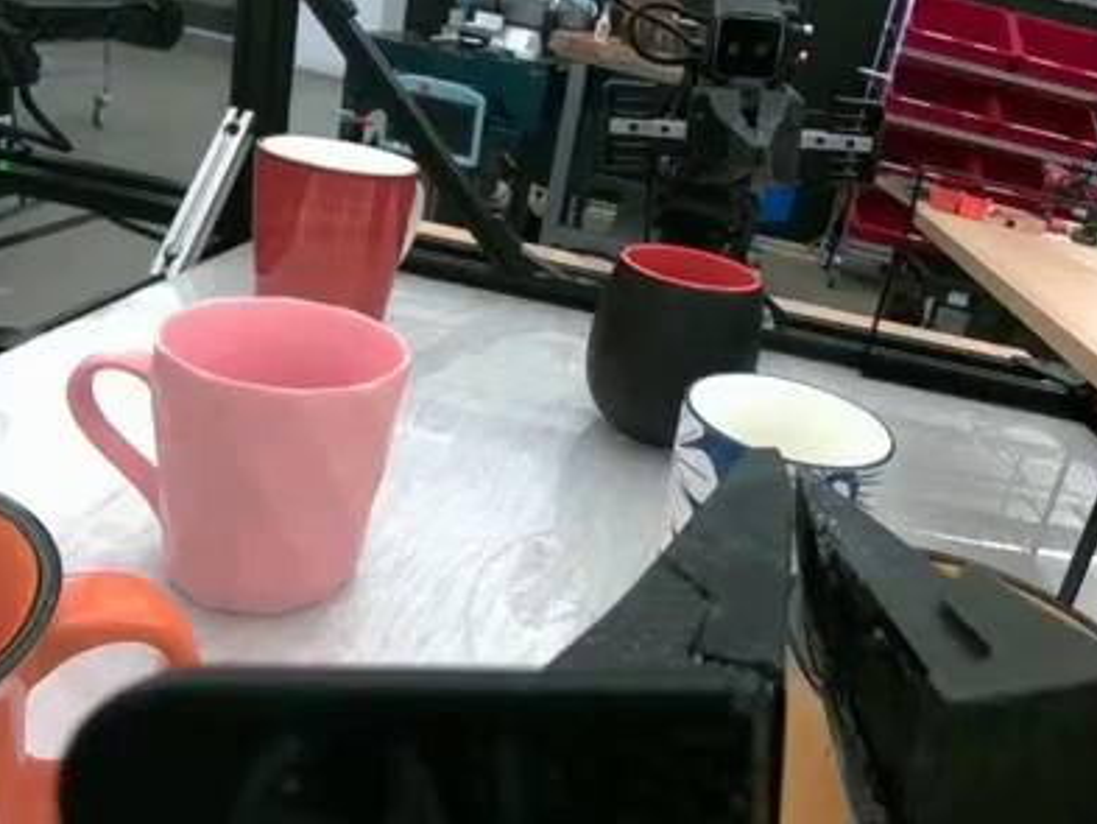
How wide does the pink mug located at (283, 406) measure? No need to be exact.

12 centimeters

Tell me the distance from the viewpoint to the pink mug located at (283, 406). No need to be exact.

30 centimeters

